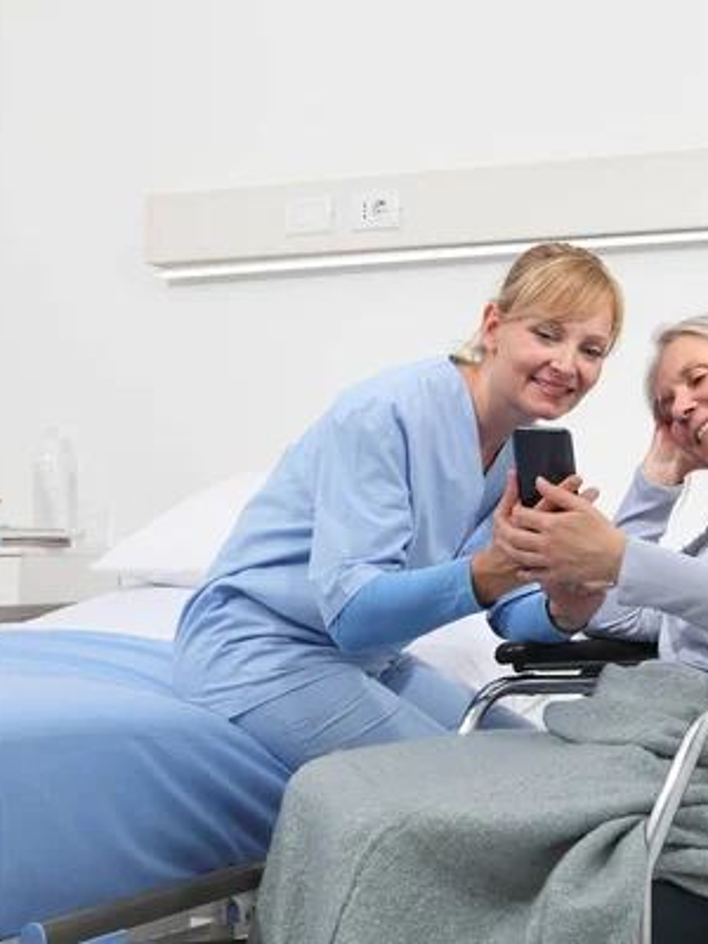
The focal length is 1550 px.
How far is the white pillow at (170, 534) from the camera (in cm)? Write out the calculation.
Edges: (110, 575), (268, 473)
Actual size ≈ 37.9 cm
Apparent size = √((268 - 110)² + (575 - 473)²) = 188 px
Depth = focal length × actual size / apparent size = 1550 × 37.9 / 188 = 312.5 cm
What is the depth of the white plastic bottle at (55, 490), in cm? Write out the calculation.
Edges: (57, 429), (55, 531)
Actual size ≈ 24.9 cm
Apparent size = √((57 - 55)² + (531 - 429)²) = 102 px
Depth = focal length × actual size / apparent size = 1550 × 24.9 / 102 = 378.4 cm
